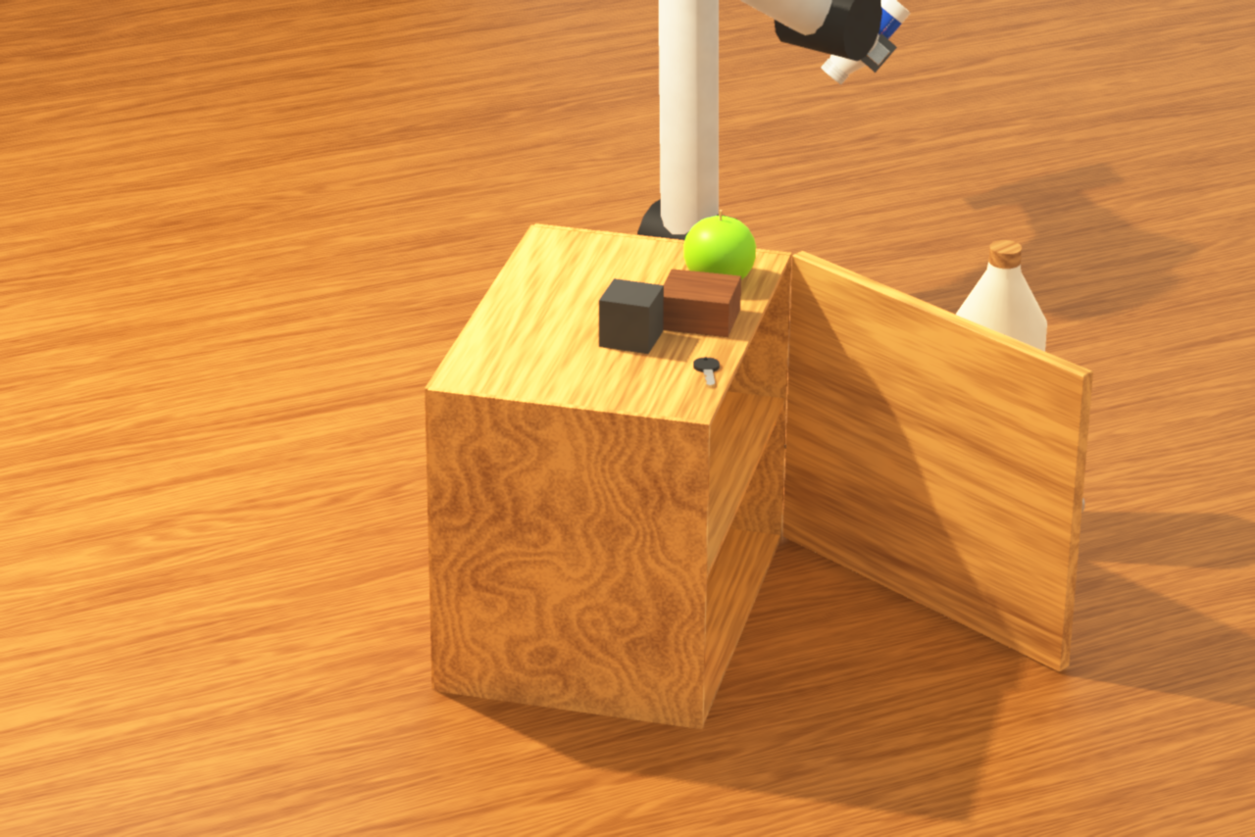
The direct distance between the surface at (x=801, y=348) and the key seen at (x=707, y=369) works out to 0.27 metres.
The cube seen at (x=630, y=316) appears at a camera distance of 2.97 metres.
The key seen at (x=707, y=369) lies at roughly 2.95 metres from the camera.
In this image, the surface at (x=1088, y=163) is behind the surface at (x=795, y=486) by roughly 0.85 metres.
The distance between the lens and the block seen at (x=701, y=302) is 3.00 metres.
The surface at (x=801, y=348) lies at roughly 3.20 metres from the camera.
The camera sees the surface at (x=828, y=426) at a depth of 3.21 metres.
